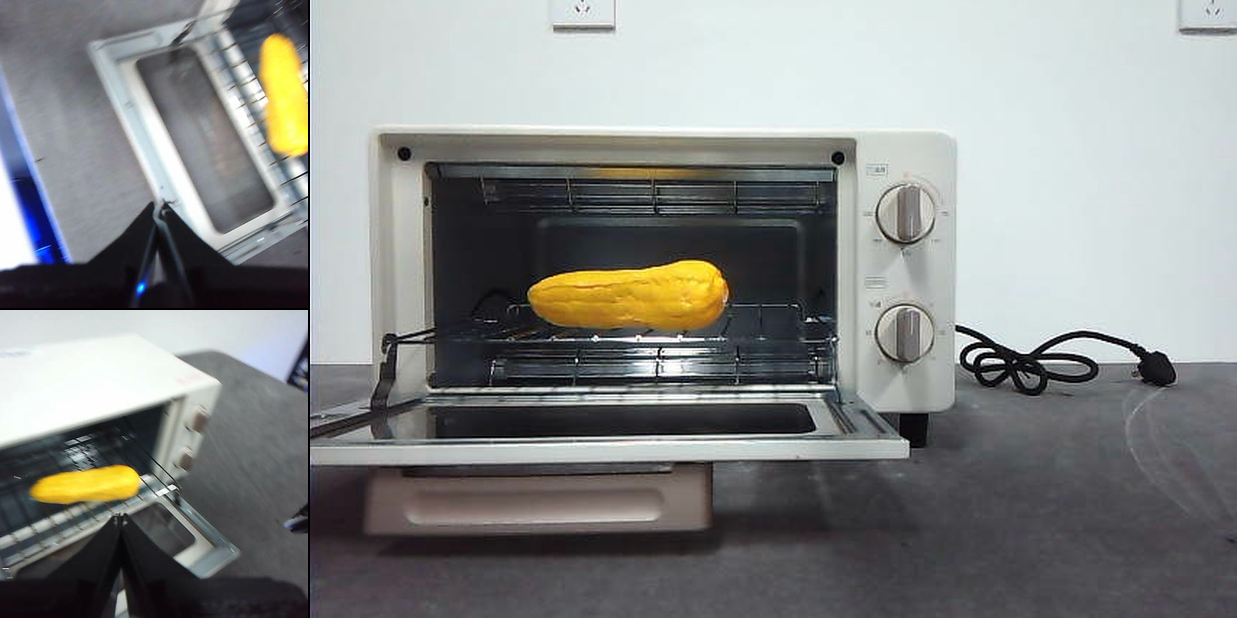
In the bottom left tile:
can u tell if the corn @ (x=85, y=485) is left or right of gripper Left
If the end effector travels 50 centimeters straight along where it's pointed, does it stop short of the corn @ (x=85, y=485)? No
